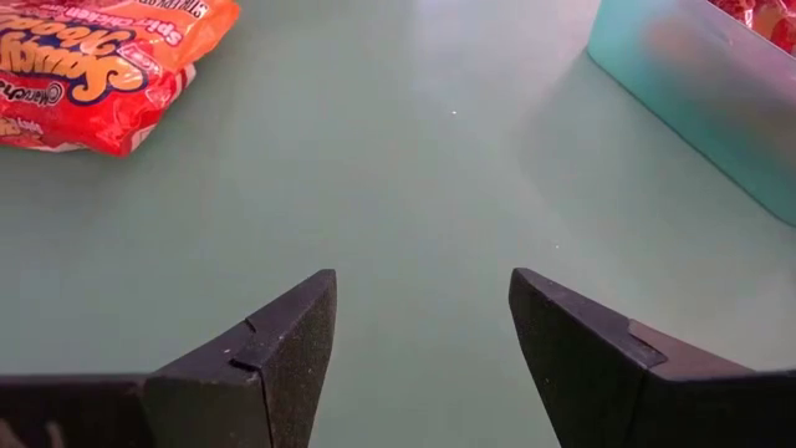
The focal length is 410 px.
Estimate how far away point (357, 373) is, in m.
0.175
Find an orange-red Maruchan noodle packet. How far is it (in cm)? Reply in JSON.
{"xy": [101, 55], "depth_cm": 19.2}
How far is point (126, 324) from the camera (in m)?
0.182
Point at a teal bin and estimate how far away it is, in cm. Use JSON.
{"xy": [698, 66], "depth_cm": 20.9}
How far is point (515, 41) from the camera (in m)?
0.279
